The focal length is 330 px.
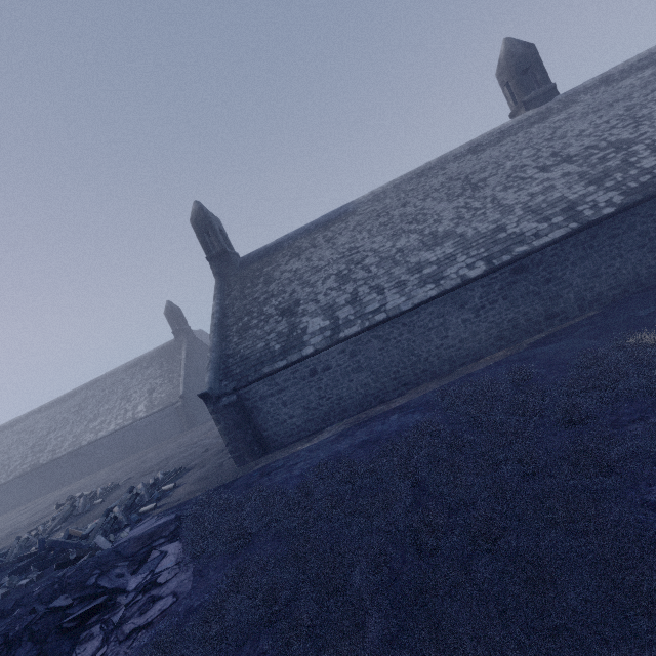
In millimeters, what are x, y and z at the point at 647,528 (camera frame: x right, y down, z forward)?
(3481, 2185, 3576)

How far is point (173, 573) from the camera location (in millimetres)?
7363

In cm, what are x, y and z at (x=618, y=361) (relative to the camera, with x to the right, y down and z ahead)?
(580, 66, 654)

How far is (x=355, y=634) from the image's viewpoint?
389 centimetres

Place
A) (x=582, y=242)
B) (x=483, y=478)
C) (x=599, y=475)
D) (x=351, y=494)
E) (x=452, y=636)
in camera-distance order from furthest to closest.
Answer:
(x=582, y=242)
(x=351, y=494)
(x=483, y=478)
(x=599, y=475)
(x=452, y=636)

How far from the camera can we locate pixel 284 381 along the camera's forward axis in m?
12.8

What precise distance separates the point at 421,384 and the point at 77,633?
11.0 meters

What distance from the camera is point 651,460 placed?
4375mm

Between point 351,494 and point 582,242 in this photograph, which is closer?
point 351,494

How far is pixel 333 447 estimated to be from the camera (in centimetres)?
1039

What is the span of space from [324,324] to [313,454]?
16.2 ft

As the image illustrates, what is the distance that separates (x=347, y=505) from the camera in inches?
253

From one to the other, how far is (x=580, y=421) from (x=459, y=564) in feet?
12.5

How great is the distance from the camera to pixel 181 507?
1129 cm

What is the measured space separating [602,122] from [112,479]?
116ft

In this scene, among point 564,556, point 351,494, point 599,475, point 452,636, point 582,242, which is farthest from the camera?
point 582,242

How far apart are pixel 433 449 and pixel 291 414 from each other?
22.7 feet

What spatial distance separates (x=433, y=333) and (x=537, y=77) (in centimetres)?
1593

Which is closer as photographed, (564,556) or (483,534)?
(564,556)

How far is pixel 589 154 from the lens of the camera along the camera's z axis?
13.5 metres

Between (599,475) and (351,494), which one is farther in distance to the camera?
(351,494)

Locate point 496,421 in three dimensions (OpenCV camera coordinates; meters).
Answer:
(3.66, 2.03, 7.11)

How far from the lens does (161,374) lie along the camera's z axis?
110 ft
